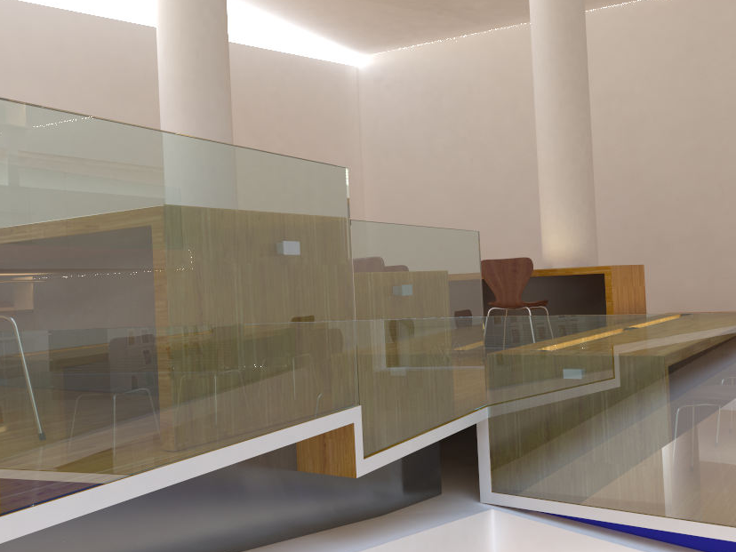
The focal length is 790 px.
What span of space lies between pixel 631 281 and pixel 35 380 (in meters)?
4.62

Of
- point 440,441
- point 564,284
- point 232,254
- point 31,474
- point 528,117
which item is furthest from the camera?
point 528,117

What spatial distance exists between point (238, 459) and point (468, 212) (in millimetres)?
6714

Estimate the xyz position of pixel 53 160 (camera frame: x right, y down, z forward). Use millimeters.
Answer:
(-623, -229, 1565)

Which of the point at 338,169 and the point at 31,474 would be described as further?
the point at 338,169

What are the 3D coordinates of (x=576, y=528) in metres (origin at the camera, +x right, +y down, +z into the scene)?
(0.85, 1.03, 3.21)

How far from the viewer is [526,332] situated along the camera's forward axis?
3327mm

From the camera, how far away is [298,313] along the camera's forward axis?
2.27 metres

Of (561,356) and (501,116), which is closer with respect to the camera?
(561,356)

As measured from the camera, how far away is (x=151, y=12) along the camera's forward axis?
22.6 feet

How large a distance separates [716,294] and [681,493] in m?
4.62

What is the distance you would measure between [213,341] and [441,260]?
4.51 feet

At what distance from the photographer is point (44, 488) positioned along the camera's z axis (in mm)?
1513

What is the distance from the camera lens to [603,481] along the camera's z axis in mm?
3130

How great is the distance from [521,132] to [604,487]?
5.53 meters

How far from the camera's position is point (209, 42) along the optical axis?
464 cm

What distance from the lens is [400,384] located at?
9.13 ft

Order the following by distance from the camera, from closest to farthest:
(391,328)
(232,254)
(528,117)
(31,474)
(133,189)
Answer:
(31,474) < (133,189) < (232,254) < (391,328) < (528,117)

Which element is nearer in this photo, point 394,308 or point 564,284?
point 394,308

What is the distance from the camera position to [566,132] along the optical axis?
606cm

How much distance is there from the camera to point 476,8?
762cm

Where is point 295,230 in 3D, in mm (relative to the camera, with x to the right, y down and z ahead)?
(-209, -131, 2276)

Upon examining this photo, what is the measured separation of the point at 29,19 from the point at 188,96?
6.70 ft
